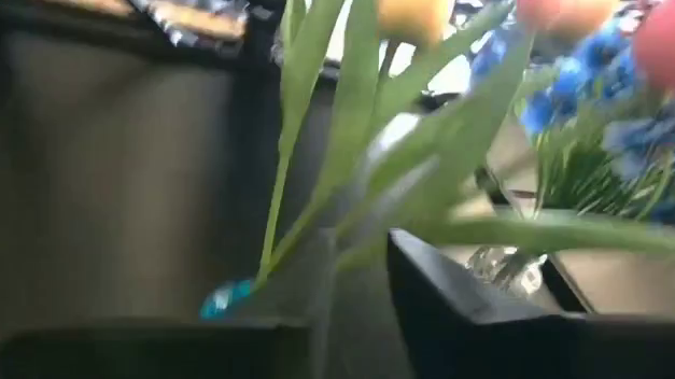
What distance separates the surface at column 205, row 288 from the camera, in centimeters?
Roughly 30.5 cm
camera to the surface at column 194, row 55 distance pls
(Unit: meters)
Roughly 0.537 m
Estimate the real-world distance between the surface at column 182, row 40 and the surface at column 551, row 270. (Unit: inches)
Roughly 24.7 in
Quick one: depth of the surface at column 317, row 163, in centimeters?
Roughly 47.5 cm
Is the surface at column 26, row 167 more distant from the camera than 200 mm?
Yes
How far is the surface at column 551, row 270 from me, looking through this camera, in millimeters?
Roughly 472 mm
